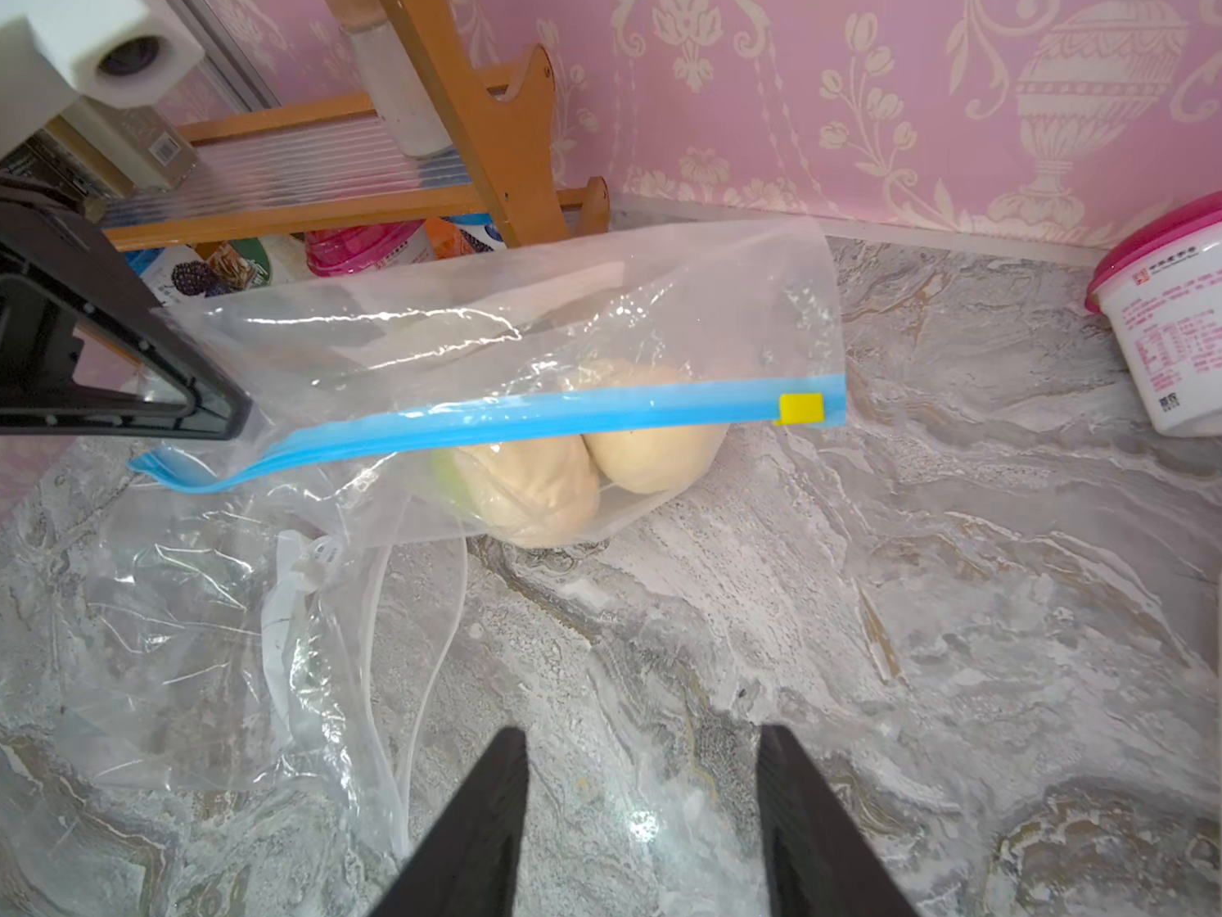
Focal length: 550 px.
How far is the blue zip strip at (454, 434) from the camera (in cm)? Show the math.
True size ~ 24.9 cm
Edges: (132, 469), (847, 392)
Apparent size = sqrt((847 - 132)**2 + (469 - 392)**2) = 719 px
Depth = focal length * true size / apparent size = 550 * 24.9 / 719 = 19.0 cm
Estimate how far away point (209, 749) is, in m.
0.389
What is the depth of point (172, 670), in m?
0.426
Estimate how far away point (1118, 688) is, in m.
0.293
